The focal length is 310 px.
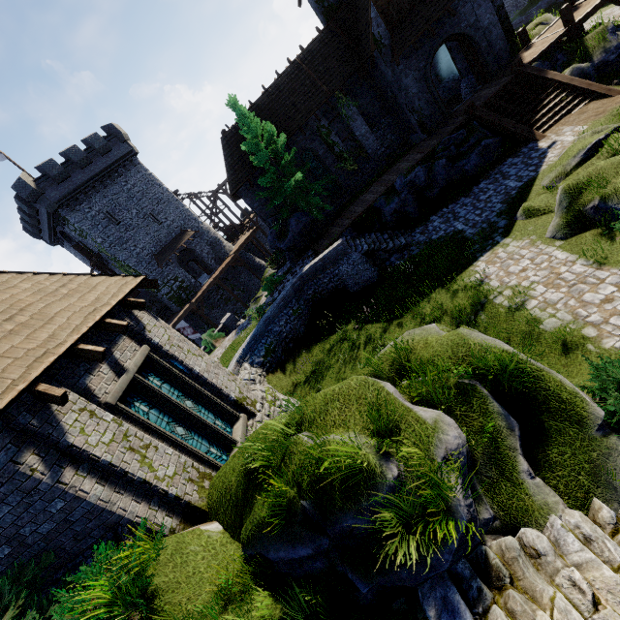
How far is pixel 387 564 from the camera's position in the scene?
422 cm

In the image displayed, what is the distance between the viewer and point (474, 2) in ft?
57.2

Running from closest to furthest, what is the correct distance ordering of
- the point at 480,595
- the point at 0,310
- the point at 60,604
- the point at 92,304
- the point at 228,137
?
the point at 480,595, the point at 60,604, the point at 0,310, the point at 92,304, the point at 228,137

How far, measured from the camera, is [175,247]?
3366cm

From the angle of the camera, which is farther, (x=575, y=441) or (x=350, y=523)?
(x=575, y=441)

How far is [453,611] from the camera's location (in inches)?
147

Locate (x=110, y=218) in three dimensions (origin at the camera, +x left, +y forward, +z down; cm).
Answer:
(1963, 3056, -903)

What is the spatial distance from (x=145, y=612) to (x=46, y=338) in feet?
17.2

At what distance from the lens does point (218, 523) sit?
639cm

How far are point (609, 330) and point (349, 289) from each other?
10928mm

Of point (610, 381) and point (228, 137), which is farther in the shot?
point (228, 137)

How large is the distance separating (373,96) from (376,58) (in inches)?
113

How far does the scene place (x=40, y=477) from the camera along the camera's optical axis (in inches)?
197

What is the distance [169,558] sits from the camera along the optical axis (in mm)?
5422

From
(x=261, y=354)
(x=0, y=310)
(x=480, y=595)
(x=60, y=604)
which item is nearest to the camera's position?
(x=480, y=595)

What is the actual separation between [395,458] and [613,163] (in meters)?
11.2

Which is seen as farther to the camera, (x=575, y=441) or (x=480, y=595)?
(x=575, y=441)

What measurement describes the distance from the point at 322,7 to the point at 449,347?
997 inches

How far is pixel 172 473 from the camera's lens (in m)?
6.64

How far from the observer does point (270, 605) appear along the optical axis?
4.72m

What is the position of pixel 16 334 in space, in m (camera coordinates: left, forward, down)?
(5.92, 6.26, 0.50)

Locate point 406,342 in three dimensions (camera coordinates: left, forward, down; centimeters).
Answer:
(-230, 739, 77)

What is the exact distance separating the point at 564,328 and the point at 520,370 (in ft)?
9.61
